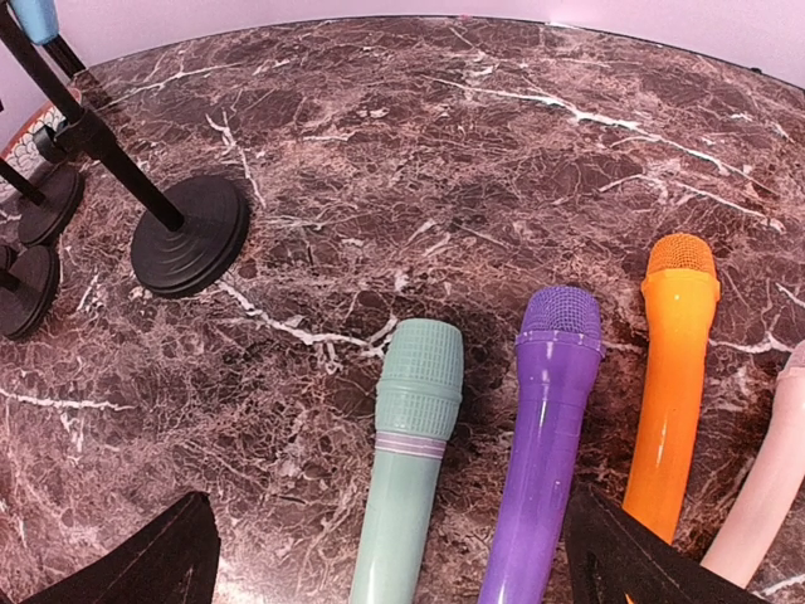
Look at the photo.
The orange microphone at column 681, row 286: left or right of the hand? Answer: Right
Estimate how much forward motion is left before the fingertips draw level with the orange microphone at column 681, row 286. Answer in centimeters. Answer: About 12.1 centimeters
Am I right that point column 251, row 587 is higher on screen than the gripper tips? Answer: No
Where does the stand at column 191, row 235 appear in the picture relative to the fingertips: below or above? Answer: Above
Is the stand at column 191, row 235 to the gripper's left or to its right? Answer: Left
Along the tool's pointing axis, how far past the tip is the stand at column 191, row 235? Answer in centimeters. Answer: About 23.6 centimeters
